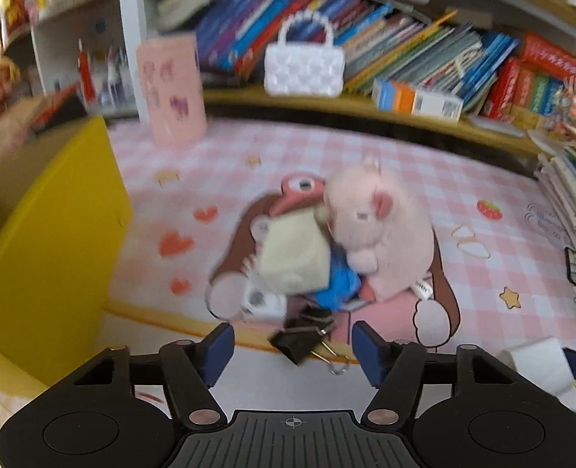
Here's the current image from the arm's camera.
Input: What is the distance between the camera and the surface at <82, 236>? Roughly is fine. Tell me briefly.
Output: 20 centimetres from the camera.
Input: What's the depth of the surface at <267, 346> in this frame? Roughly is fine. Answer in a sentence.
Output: The surface at <267, 346> sits about 20 centimetres away.
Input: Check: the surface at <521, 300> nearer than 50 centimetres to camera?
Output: Yes.
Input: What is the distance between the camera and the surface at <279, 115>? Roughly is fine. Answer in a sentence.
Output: It's roughly 49 centimetres from the lens.
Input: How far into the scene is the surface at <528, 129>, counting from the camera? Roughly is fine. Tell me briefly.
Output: About 45 centimetres from the camera.
